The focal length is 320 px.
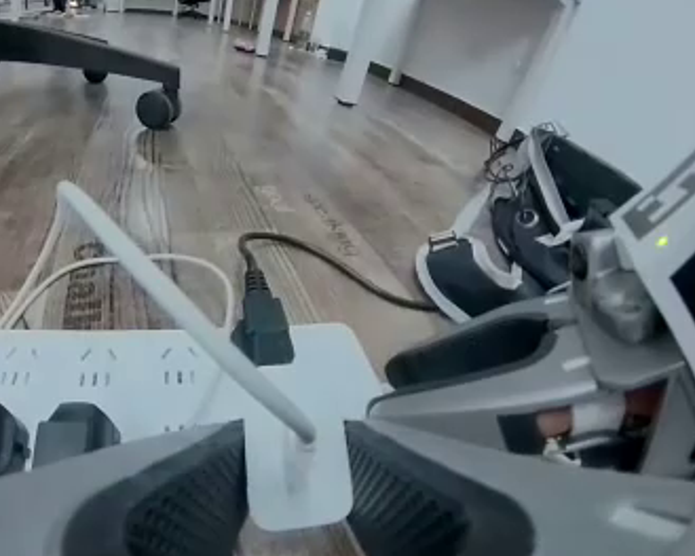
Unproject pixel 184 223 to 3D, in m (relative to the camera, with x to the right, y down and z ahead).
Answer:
(-0.153, -0.053, 0.275)

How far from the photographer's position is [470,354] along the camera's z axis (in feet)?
0.618

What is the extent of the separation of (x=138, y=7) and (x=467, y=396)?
24.602 ft

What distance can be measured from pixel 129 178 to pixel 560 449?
1.382ft

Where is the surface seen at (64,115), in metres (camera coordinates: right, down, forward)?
(-0.468, -0.281, 0.375)

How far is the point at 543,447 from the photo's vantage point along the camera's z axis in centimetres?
11.0

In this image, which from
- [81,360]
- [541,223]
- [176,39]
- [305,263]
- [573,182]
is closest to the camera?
[81,360]

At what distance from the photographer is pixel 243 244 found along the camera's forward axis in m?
0.235

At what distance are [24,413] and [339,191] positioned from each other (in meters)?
0.400

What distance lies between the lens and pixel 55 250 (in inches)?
7.74

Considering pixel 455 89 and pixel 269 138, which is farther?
pixel 455 89

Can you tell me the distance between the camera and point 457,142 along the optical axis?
988 mm

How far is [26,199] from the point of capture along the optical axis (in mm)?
221

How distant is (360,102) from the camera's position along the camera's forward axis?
1.014m

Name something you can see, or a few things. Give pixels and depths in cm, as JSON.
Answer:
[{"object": "power strip", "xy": [106, 373], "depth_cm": 12.6}]

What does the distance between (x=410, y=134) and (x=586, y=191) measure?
1.542 ft

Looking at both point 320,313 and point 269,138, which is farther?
point 269,138

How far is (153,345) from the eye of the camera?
0.482 feet
